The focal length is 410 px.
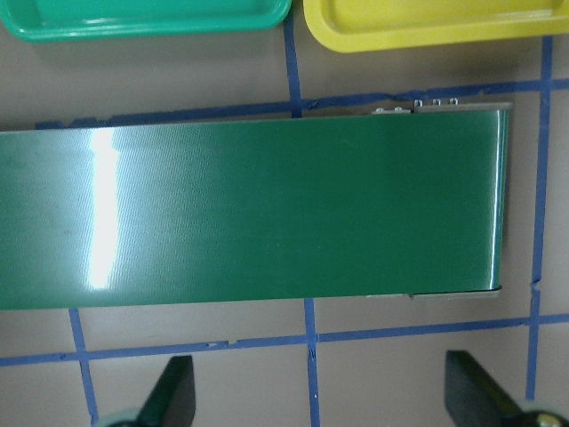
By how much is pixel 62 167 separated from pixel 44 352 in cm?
23.0

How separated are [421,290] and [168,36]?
12.49 inches

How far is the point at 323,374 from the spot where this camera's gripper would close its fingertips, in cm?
31.0

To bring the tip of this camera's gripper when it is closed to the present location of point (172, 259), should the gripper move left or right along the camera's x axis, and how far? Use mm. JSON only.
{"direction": "left", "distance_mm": 106}

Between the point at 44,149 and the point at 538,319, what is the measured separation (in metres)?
0.498

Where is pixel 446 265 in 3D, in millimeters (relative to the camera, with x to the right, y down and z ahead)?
(134, 43, 346)

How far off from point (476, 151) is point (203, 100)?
0.243 m

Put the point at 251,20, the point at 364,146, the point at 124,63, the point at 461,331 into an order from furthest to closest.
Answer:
the point at 461,331 > the point at 124,63 > the point at 251,20 > the point at 364,146

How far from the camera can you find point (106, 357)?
441 millimetres

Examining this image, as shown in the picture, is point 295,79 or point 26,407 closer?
point 295,79

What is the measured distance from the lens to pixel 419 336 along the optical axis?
0.438 meters

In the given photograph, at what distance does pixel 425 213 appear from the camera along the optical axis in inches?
13.30

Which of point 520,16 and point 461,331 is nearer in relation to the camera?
point 520,16

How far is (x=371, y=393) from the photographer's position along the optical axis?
45.2 centimetres

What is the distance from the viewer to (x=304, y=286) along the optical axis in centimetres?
34.9

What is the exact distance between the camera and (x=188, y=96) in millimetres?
386

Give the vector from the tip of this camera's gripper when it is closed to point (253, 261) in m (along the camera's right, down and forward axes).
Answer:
(-0.039, -0.017, 0.185)

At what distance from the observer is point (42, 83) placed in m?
0.383

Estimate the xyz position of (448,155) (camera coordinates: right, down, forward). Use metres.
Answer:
(0.129, -0.046, 0.328)

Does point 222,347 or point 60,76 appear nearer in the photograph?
point 60,76

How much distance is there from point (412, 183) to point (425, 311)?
167 millimetres

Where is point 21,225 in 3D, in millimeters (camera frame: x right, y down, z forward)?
(-218, 10, 339)

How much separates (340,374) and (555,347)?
232 mm

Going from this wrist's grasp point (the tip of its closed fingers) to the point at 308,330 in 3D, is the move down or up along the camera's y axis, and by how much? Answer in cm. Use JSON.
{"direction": "down", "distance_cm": 6.5}

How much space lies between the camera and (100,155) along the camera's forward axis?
328 millimetres

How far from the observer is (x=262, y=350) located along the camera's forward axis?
1.445 feet

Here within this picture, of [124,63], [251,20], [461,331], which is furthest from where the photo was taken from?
[461,331]
